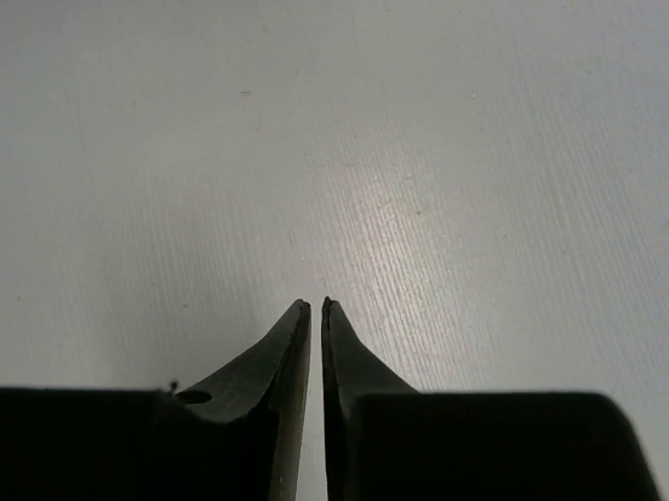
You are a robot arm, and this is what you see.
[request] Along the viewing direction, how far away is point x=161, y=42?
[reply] 32.0 cm
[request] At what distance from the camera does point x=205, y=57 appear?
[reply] 32.0 cm
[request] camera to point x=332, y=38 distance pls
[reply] 32.5 cm
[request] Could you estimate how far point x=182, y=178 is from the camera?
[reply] 30.7 cm
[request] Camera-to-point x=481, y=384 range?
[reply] 29.4 cm
